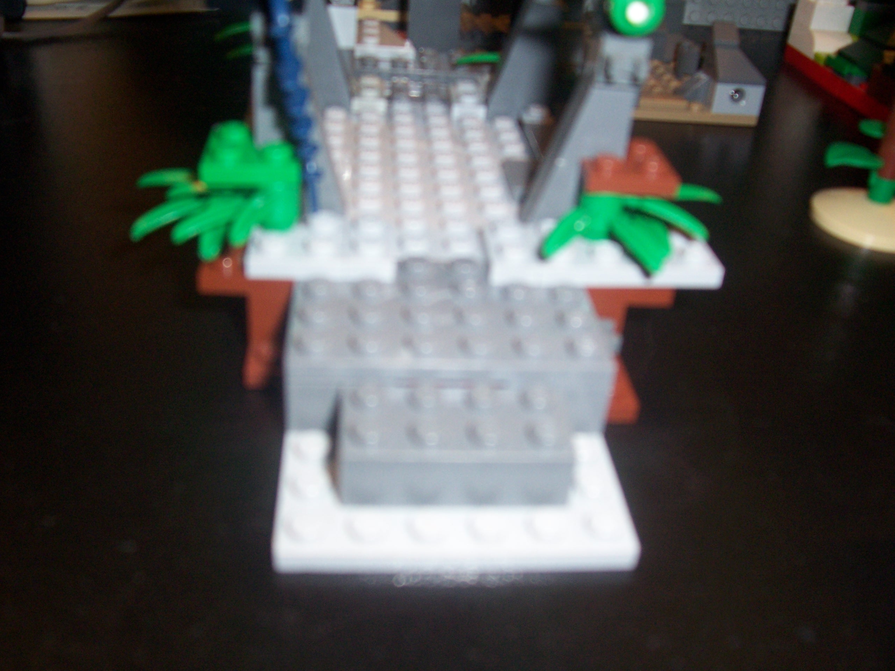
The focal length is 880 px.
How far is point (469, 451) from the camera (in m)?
0.12
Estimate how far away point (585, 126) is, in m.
0.15
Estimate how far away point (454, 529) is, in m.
0.13
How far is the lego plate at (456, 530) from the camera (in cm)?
13.1
